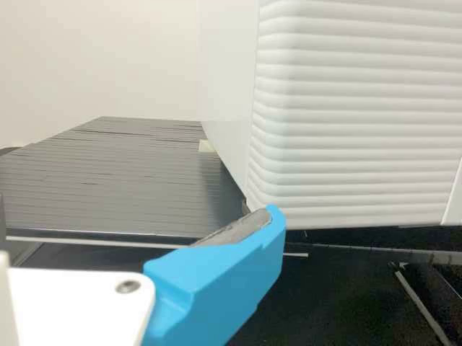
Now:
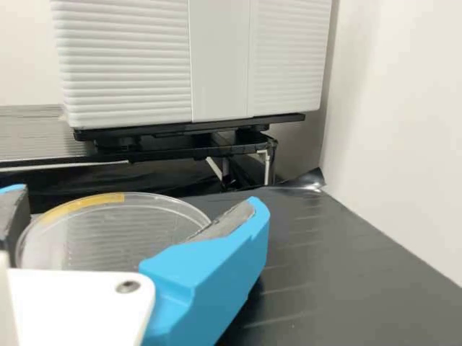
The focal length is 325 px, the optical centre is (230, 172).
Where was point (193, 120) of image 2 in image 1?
[442, 224]
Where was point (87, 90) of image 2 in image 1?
[300, 176]
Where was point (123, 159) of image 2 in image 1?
[301, 252]
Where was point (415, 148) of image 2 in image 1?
out of view
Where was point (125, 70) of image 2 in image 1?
[362, 147]
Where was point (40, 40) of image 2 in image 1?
[177, 50]
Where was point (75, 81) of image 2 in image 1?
[286, 162]
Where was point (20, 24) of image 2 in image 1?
[160, 33]
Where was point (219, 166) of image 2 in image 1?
hidden
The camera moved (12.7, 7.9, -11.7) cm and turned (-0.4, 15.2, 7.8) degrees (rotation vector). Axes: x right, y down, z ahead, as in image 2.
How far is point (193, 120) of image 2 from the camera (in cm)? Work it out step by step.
In image 1: (442, 224)
Lens distortion: small
With the camera's turn undone = (442, 224) rotated by (0.4, -15.2, -7.8) degrees = (339, 195)
Shift in x = 339 - 193 = 146 px
Pixels from centre = 339 - 230 = 109 px
Depth = (focal length × move right - pixels from centre × move ahead) / shift = (325 × 12.7 - 109 × (-11.7)) / 146 = (4127.5 - (-1275.3)) / 146 = 5402.8 / 146 = 37.0 cm
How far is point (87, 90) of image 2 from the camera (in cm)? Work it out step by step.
In image 1: (300, 176)
Lens distortion: small
With the camera's turn undone = (300, 176) rotated by (0.4, -15.2, -7.8) degrees = (213, 170)
Shift in x = 213 - 87 = 126 px
Pixels from centre = 213 - 230 = -17 px
Depth = (focal length × move right - pixels from centre × move ahead) / shift = (325 × 12.7 - (-17) × (-11.7)) / 126 = (4127.5 - 198.9) / 126 = 3928.6 / 126 = 31.2 cm
